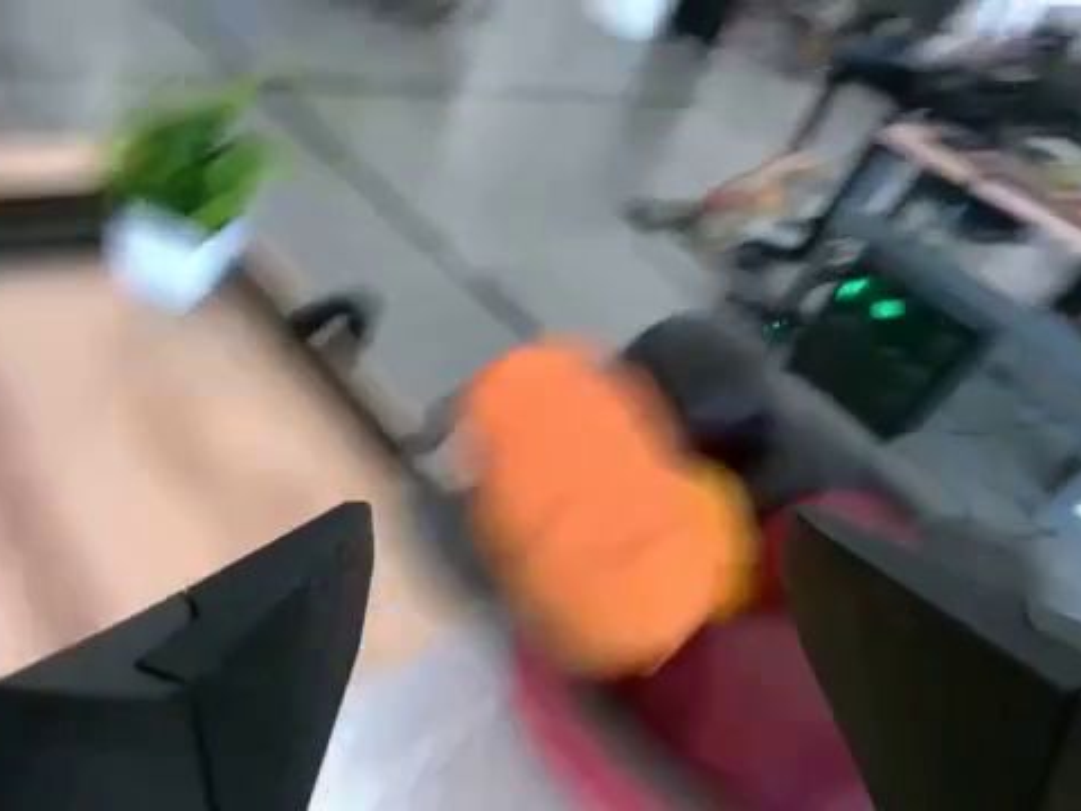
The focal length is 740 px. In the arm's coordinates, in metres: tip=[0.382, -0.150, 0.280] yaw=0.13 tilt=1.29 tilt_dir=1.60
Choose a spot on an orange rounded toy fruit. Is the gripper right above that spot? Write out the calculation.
Orange rounded toy fruit: at (604, 530)
Where the gripper would land: below the image
Error right in the image ~ 0.035 m
Error up in the image ~ 0.068 m
Image right, in the arm's axes = (cos(yaw), sin(yaw)) = (cos(0.13), sin(0.13)) = (0.992, 0.130)
Image up, in the arm's axes = (-sin(yaw), cos(yaw)) = (-0.130, 0.992)
Move = error right * image right + error up * image up = 0.035 * (0.992, 0.130) + 0.068 * (-0.130, 0.992) = (0.026, 0.072) m
Target = tip + move = (0.382, -0.150) + (0.026, 0.072) = (0.408, -0.078) m
Distance to move = sqrt(0.026**2 + 0.072**2) = 0.077 m
Lined up (within 0.02 m)? 0.077 >= 0.02, so no
